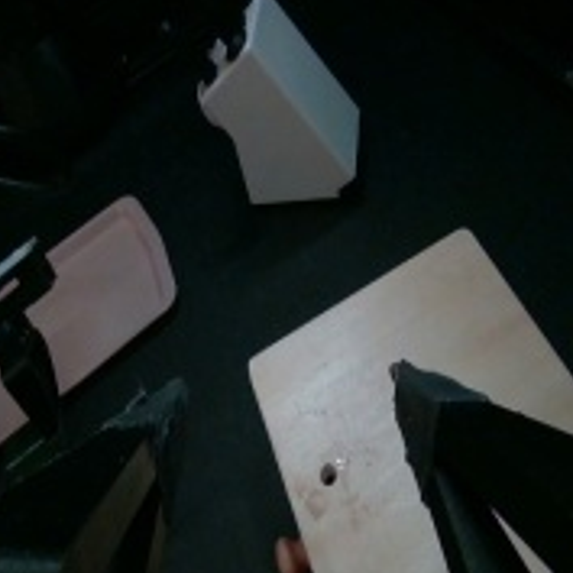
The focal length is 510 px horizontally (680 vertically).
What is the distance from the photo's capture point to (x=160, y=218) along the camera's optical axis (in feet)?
1.97

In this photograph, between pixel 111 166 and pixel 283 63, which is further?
pixel 111 166

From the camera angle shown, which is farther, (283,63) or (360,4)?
(360,4)

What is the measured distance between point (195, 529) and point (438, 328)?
229 millimetres

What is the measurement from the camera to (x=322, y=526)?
296mm

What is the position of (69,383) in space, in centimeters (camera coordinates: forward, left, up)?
(49.7, 21.7, -7.3)

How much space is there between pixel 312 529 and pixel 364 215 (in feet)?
0.97

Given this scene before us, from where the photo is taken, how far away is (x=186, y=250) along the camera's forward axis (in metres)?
0.56

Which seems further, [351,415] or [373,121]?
[373,121]

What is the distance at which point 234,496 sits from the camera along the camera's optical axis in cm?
41.6

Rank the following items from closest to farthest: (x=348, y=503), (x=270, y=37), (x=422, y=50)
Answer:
(x=348, y=503) → (x=270, y=37) → (x=422, y=50)

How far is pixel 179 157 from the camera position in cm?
65.2

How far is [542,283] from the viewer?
0.45 metres

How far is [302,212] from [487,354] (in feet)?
0.88

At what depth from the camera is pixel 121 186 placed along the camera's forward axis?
0.65 metres

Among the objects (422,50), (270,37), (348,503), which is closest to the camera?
(348,503)

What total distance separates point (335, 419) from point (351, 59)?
44.6cm

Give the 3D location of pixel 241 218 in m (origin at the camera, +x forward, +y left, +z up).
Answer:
(0.571, 0.051, 0.056)

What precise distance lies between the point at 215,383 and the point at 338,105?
253mm

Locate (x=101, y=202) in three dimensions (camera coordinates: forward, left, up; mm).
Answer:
(640, 233, 80)

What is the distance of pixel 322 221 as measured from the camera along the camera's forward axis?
21.37 inches

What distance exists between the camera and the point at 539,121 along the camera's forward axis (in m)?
0.55

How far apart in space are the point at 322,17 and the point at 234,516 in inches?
21.14
